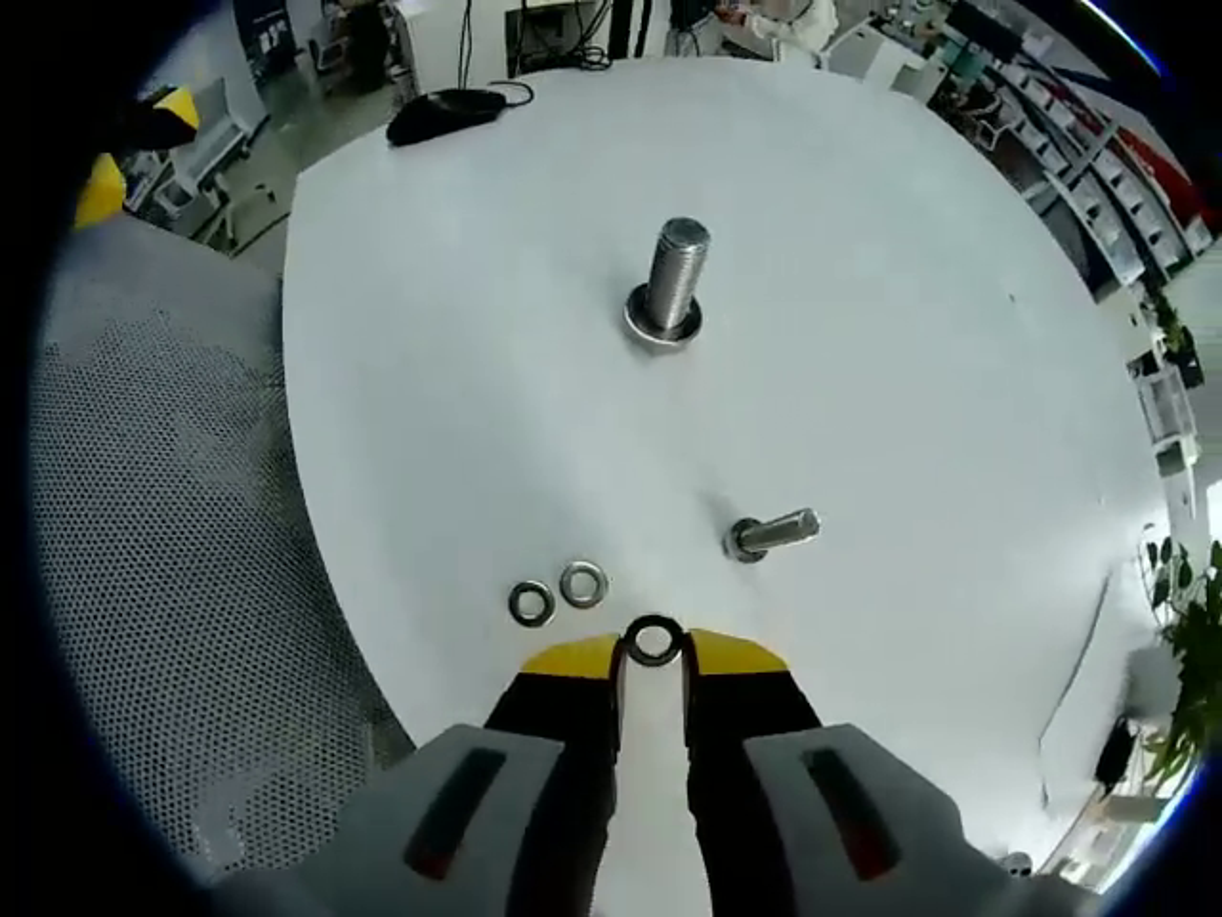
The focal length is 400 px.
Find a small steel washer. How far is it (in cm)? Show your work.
Pixel: (575, 568)
Edges: (560, 584), (608, 584)
Size in pixels = 608 - 560 = 48 px
Physical size ≈ 1.9 cm
Depth = focal length × physical size / size in pixels = 400 × 1.9 / 48 = 15.8 cm
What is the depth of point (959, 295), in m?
0.240
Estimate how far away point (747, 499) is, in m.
0.174
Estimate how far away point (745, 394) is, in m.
0.188
